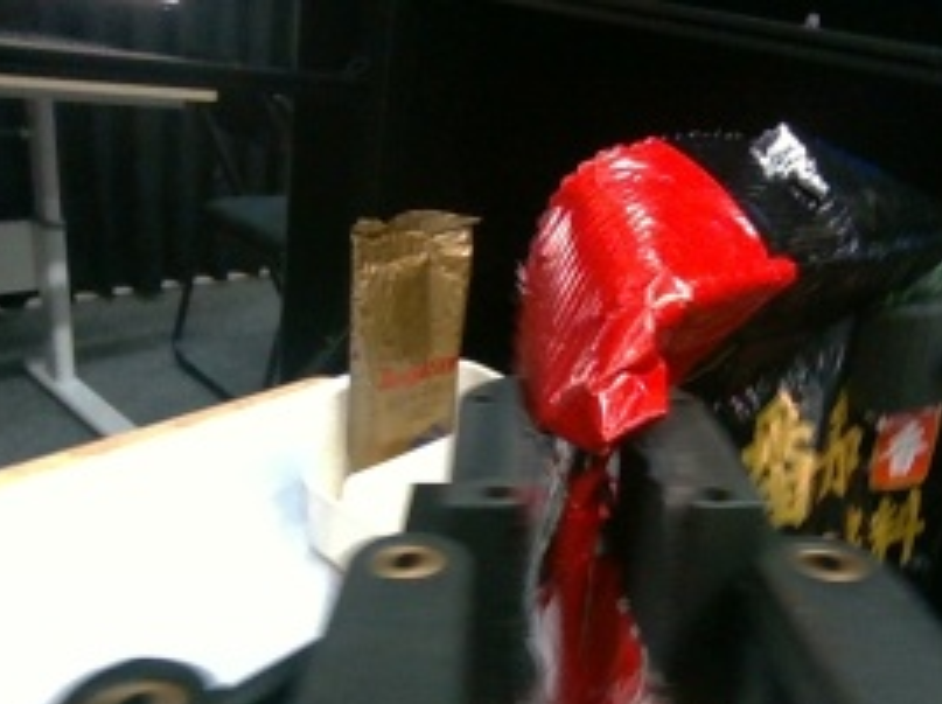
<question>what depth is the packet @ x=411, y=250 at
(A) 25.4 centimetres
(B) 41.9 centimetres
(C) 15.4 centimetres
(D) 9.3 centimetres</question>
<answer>B</answer>
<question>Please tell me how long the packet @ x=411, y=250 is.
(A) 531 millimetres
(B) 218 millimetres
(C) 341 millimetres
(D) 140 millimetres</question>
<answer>D</answer>
